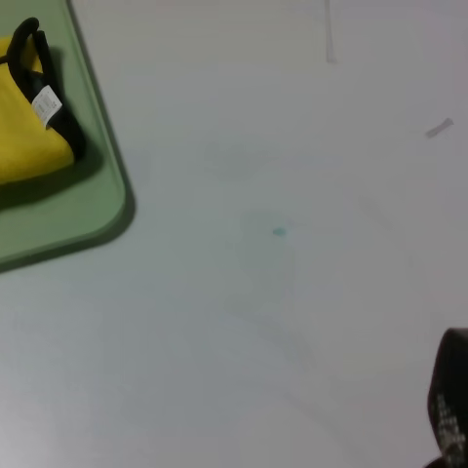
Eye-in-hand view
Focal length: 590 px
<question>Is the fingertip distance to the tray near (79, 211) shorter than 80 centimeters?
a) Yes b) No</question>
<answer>a)</answer>
